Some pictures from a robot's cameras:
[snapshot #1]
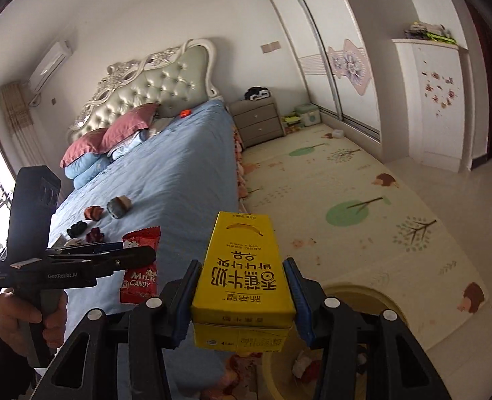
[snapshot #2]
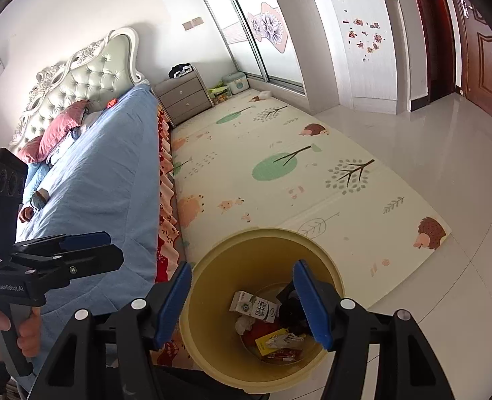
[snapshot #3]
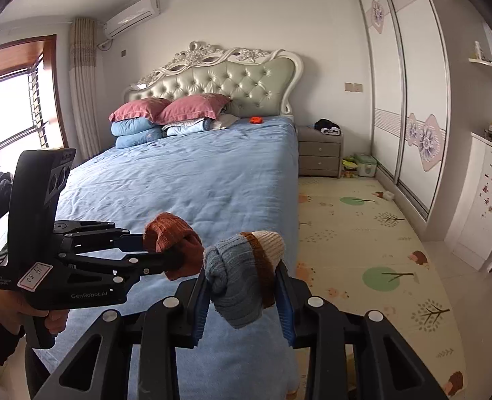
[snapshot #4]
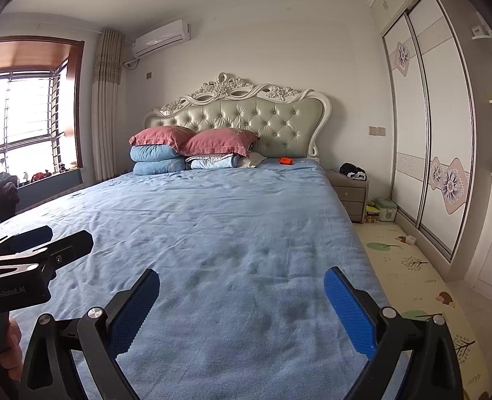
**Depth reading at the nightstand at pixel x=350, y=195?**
1.64 m.

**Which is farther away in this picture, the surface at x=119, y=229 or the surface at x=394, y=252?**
The surface at x=394, y=252.

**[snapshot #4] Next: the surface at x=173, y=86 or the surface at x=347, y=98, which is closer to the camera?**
The surface at x=347, y=98.

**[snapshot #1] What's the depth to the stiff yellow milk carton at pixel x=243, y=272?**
0.10 m.

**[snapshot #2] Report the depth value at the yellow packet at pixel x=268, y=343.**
0.39 m.

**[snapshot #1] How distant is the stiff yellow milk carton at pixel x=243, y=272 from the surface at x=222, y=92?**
2.14 m.

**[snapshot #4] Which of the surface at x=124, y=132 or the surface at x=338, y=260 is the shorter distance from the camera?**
The surface at x=338, y=260.

